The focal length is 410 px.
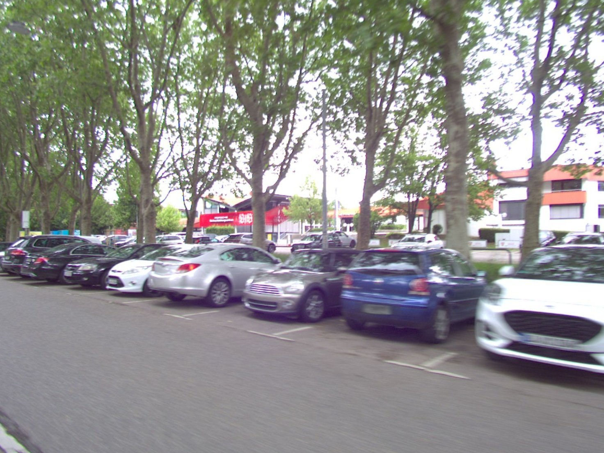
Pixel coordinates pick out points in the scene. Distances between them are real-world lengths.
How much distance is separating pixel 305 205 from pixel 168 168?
62.9 feet

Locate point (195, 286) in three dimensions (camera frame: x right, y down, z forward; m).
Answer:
(-2.32, 1.27, 8.86)

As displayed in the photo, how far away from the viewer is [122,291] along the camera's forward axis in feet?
34.8

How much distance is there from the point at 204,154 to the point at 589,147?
25.9 meters

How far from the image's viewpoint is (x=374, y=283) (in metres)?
6.45

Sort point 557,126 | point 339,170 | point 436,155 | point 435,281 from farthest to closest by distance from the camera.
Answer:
point 436,155
point 339,170
point 557,126
point 435,281

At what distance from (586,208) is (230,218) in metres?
43.1

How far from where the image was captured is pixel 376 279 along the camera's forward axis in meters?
6.46

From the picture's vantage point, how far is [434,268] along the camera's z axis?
20.6 feet

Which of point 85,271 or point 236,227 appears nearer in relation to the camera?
point 85,271

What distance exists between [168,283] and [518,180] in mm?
13797

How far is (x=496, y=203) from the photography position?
4606cm

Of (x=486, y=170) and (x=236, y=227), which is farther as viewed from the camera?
(x=236, y=227)

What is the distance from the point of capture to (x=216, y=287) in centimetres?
917

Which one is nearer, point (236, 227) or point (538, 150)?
point (538, 150)

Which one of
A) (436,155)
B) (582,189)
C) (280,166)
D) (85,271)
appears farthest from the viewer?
(582,189)

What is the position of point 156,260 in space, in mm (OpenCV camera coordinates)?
(-3373, 767, 9386)

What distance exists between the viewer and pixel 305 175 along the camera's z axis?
49.4 meters

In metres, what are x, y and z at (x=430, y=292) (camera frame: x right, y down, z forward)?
(1.87, 0.94, 6.05)

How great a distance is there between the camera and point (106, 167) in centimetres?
5016

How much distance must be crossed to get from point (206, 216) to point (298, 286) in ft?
191

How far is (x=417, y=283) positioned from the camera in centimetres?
607

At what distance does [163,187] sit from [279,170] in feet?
48.9
